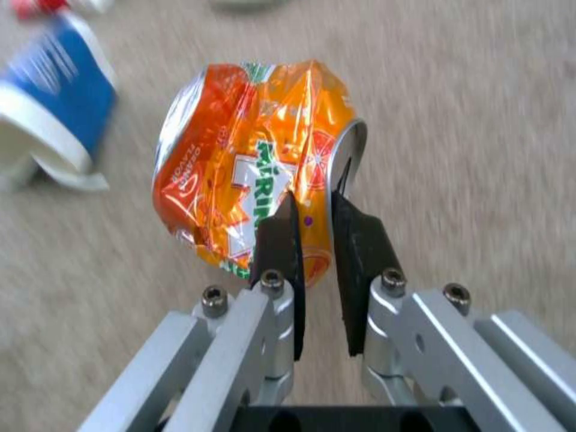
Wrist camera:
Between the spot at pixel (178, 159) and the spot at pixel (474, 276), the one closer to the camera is the spot at pixel (178, 159).
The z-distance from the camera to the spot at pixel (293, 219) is eleven centimetres.
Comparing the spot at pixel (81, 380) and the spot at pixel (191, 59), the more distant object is the spot at pixel (191, 59).
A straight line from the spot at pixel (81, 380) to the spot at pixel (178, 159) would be twelve centimetres long.
